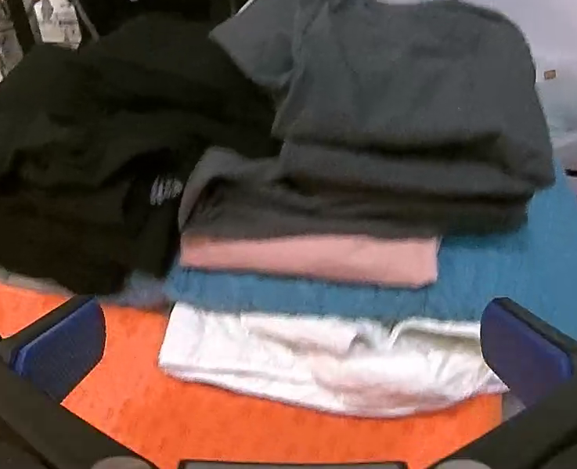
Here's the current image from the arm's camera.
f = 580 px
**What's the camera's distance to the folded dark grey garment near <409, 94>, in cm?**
37.1 cm

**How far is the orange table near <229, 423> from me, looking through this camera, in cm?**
47.8 cm

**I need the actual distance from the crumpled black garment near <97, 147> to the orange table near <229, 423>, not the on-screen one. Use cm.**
25.1 cm

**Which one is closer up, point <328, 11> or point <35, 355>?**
point <35, 355>

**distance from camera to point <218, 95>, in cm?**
39.9 cm

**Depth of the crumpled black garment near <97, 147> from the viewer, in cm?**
40.3 cm

